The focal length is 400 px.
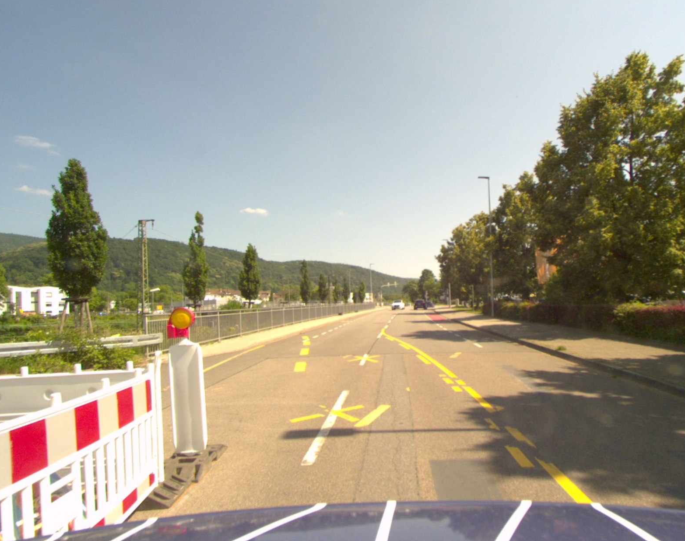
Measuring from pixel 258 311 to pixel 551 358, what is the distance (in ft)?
63.6

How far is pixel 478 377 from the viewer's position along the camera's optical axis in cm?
808

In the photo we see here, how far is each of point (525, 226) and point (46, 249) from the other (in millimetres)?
26274

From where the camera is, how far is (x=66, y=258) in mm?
13047

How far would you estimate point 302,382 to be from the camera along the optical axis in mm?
8588

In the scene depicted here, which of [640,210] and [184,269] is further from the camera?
[184,269]

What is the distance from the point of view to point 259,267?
89.8ft

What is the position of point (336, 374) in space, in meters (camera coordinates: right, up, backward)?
(-0.07, -2.44, -9.17)

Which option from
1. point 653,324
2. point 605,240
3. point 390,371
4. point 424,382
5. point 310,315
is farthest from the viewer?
point 310,315

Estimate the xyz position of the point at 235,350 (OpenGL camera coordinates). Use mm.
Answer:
(-3806, -2980, -15058)

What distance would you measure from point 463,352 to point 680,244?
350 inches

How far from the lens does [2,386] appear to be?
9450 mm

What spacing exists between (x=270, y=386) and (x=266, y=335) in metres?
12.8

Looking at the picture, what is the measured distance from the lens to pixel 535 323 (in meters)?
19.5

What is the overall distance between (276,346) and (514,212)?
62.3ft

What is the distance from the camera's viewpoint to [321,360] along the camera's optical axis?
37.5 ft

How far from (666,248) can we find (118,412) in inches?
614

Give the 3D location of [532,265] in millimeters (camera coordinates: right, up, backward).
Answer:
(13423, 383, -26531)

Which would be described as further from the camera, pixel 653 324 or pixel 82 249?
pixel 82 249

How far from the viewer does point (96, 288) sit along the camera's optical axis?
44.3ft

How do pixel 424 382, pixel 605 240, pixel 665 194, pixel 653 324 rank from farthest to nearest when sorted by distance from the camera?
pixel 665 194 → pixel 605 240 → pixel 653 324 → pixel 424 382

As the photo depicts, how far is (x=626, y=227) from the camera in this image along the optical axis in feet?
45.4

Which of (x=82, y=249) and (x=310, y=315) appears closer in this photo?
(x=82, y=249)
